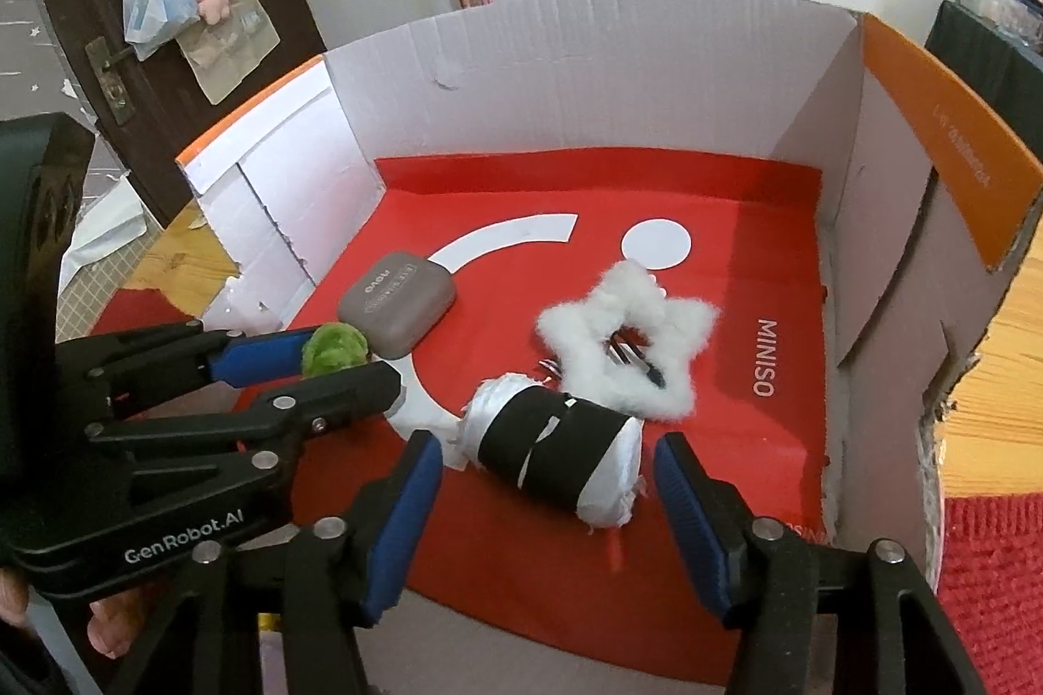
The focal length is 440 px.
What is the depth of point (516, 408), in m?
0.14
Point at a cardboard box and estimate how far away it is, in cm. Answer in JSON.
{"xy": [857, 207], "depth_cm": 14.2}
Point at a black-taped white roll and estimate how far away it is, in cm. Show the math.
Pixel: (569, 451)
Edges: (534, 496), (572, 398)
Apparent size = √((572 - 534)² + (496 - 398)²) = 105 px
Real size ≈ 3.1 cm
Distance = focal length · real size / apparent size = 440 · 3.1 / 105 = 13.0 cm
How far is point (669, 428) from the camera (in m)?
0.14
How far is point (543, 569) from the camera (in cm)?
11.9
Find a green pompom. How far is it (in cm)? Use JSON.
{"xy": [338, 347], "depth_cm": 15.3}
